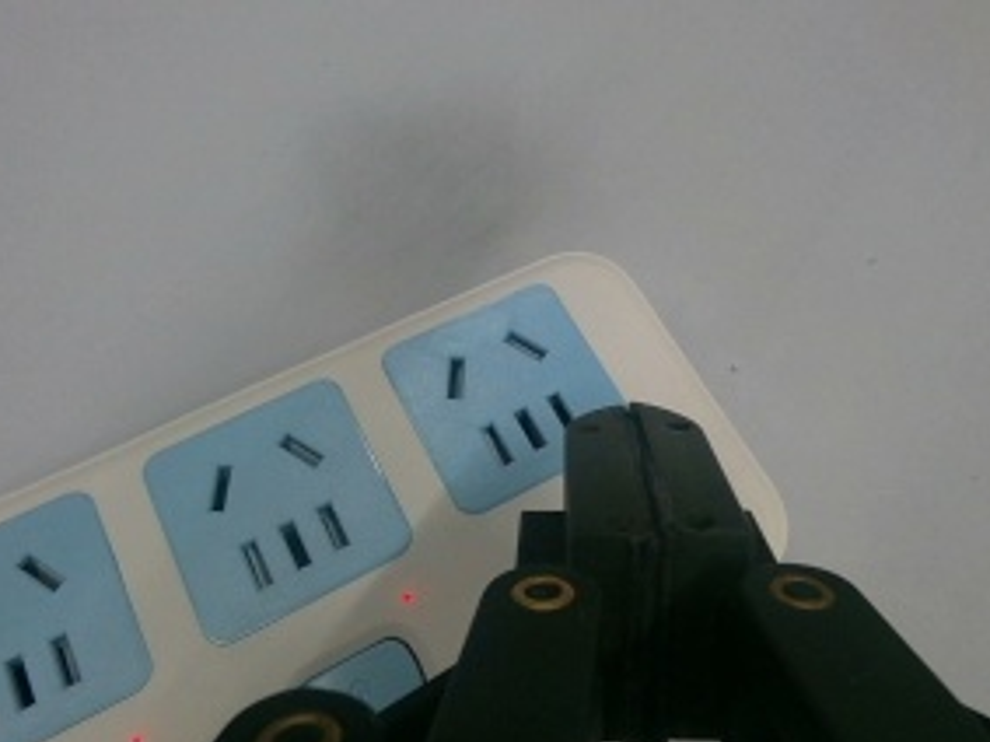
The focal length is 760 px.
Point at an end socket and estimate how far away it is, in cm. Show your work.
Position in the image: (501, 397)
Opposite edges: (422, 436), (594, 350)
Size in pixels = √((594 − 422)² + (436 − 350)²) = 192 px
Physical size ≈ 3.4 cm
Distance from the camera = focal length × physical size ÷ size in pixels = 760 × 3.4 ÷ 192 = 13.5 cm
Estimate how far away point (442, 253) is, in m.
0.176
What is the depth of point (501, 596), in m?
0.071
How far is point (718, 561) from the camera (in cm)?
7.7
